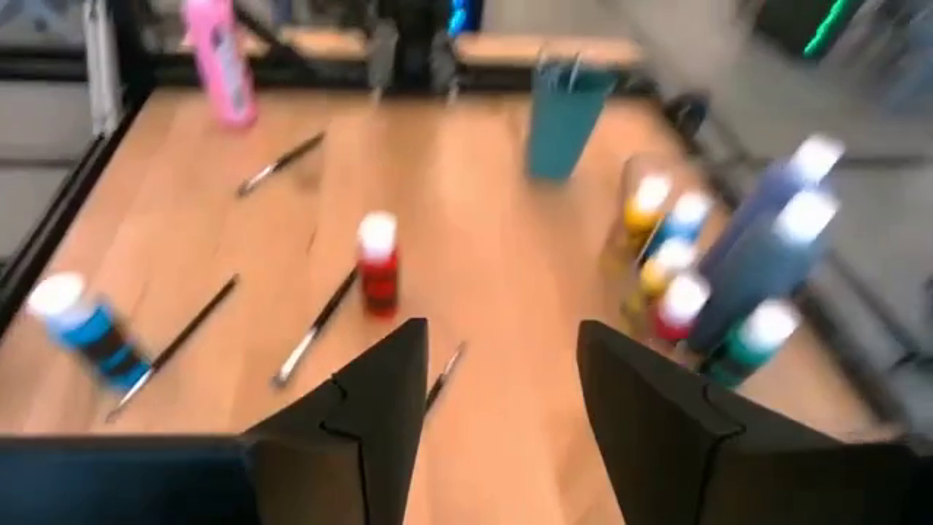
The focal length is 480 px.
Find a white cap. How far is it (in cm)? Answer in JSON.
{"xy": [376, 226], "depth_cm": 36.2}
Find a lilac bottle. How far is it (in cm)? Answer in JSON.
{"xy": [225, 75], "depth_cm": 54.4}
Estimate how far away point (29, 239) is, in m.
0.442
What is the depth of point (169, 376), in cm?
37.0
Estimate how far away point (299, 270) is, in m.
0.451
